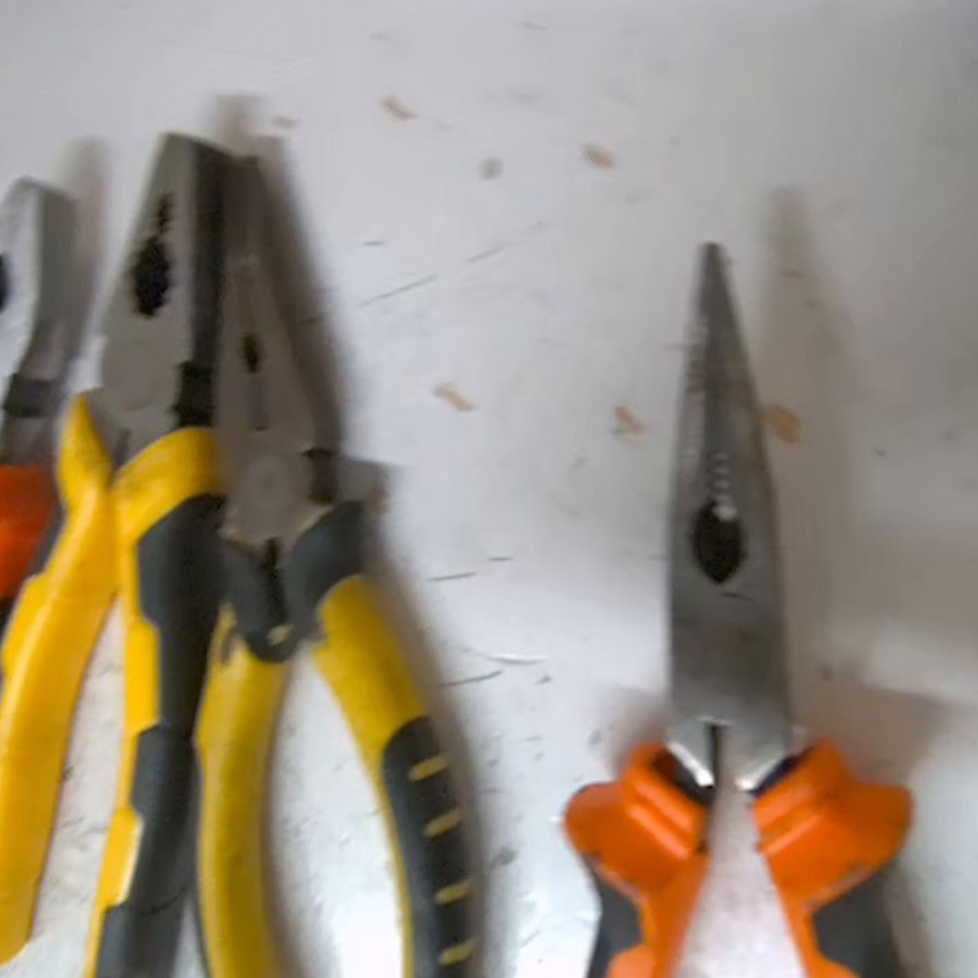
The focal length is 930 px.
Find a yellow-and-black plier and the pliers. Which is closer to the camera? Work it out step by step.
Yellow-and-black plier: pixel (293, 522), depth ≈ 17.0 cm
Pliers: pixel (736, 747), depth ≈ 13.8 cm
Depths: 13.8 < 17.0
Answer: pliers
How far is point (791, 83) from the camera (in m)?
0.15
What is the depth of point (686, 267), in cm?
15.5
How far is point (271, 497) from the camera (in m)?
0.17
